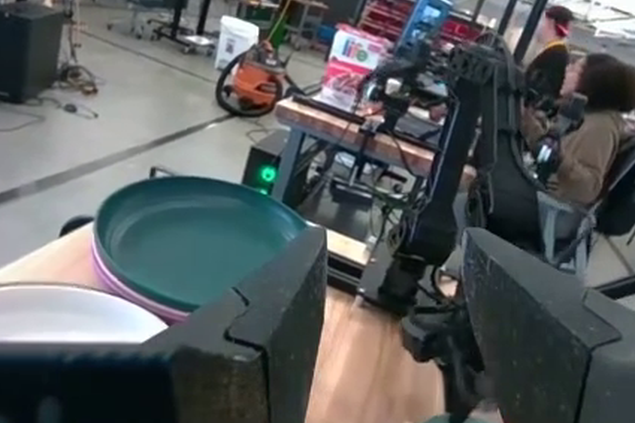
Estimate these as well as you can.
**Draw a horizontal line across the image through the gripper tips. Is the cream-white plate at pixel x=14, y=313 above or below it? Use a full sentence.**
The cream-white plate at pixel x=14, y=313 appears below the gripper tips in the image.

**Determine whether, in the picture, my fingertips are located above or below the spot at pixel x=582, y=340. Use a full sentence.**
The fingertips appear above the spot at pixel x=582, y=340 in the picture.

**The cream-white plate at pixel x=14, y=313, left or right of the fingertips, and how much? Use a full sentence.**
The left-right offset of the cream-white plate at pixel x=14, y=313 with respect to the end effector is 24.0 centimeters to the left.

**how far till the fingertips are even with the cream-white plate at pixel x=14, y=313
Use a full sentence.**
Projected onto the approach axis, the distance from the fingertips to the cream-white plate at pixel x=14, y=313 comes to 16.9 centimeters.

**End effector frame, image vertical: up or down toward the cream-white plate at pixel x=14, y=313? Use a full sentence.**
To face the cream-white plate at pixel x=14, y=313 head-on, the arm should shift in its camera frame down.

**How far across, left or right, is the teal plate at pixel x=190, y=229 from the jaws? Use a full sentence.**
The left/right displacement of the teal plate at pixel x=190, y=229 relative to the tool tip is 17.5 centimeters to the left.

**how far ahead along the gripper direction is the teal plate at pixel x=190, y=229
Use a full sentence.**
The axial distance from the jaws to the teal plate at pixel x=190, y=229 is 32.6 centimeters.

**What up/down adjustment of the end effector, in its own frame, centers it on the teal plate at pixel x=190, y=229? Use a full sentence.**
For the arm to point straight at the teal plate at pixel x=190, y=229, its up/down shift in gripper coordinates is 16.5 centimeters down.

